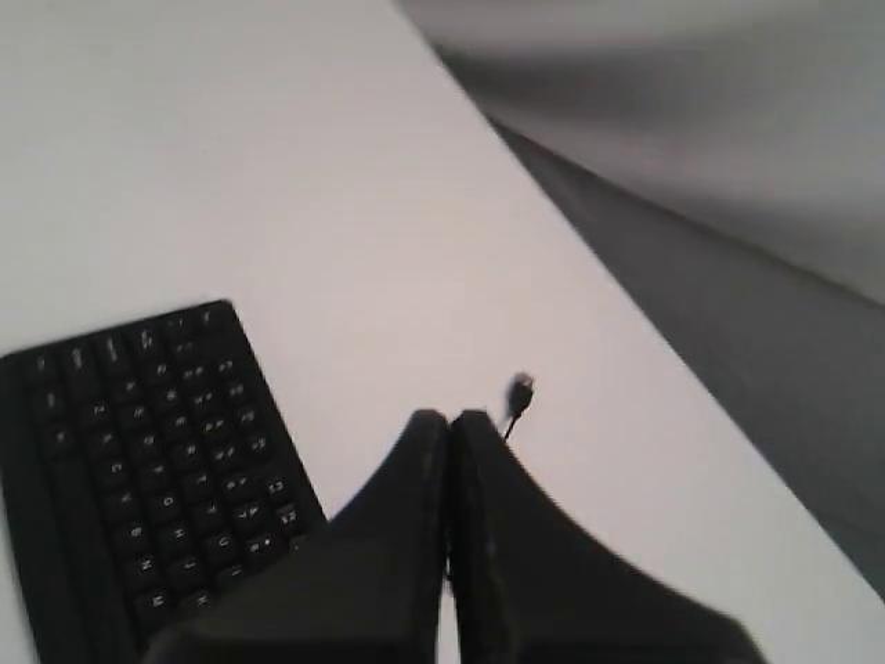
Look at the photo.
In the photo, the plug @ (522, 394) is found to the right of the gripper.
The straight-line distance between the gripper tips and the keyboard @ (140, 458) is 12.6 inches.
For the fingertips to be even with the plug @ (522, 394), the arm must advance 14.1 inches.
